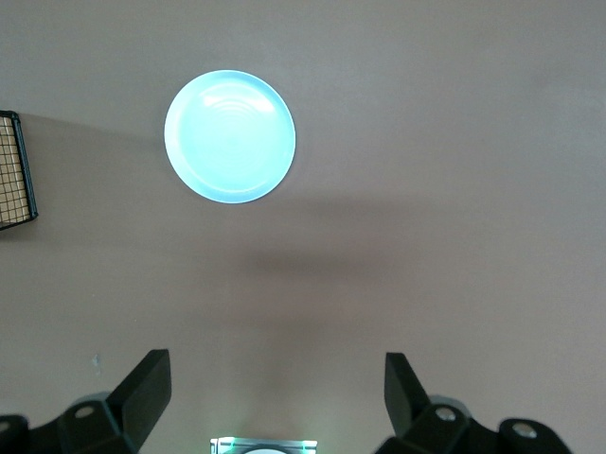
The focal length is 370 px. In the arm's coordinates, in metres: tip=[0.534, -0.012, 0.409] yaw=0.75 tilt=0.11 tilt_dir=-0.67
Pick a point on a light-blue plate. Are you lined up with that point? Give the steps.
Light-blue plate: pixel (228, 127)
Where the gripper would land: (291, 207)
Offset right in the image ≈ -0.088 m
Offset up in the image ≈ 0.121 m
Image right, in the arm's axes = (cos(yaw), sin(yaw)) = (cos(0.75), sin(0.75)) = (0.732, 0.682)
Image up, in the arm's axes = (-sin(yaw), cos(yaw)) = (-0.682, 0.732)
Move = offset right * image right + offset up * image up = -0.088 * (0.732, 0.682) + 0.121 * (-0.682, 0.732) = (-0.147, 0.029) m
New position = tip + move = (0.534, -0.012) + (-0.147, 0.029) = (0.387, 0.017) m
Distance to move = sqrt((-0.147)^2 + 0.029^2) = 0.150 m
Lined up (within 0.02 m)? 0.150 >= 0.02, so no
